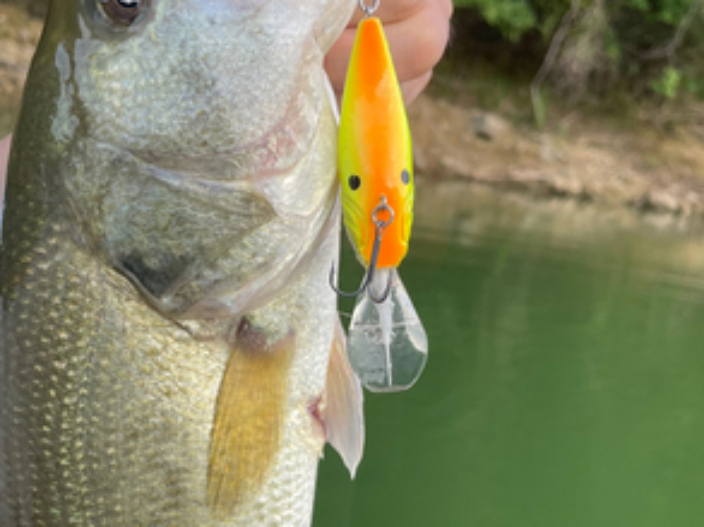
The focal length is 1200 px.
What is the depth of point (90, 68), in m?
0.297
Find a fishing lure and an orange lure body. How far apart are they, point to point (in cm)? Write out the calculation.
Fishing lure: at (376, 196), depth ≈ 28.4 cm
Orange lure body: at (376, 150), depth ≈ 27.9 cm
Difference in the image plane ≈ 1.0 cm
Depth difference = 28.4 - 27.9 = 0.5 cm
Total distance = √(difference in the image plane² + depth difference²) = √(1.0² + 0.5²) = 1.1 cm
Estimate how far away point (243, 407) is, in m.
0.308
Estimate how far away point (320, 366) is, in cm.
32.0
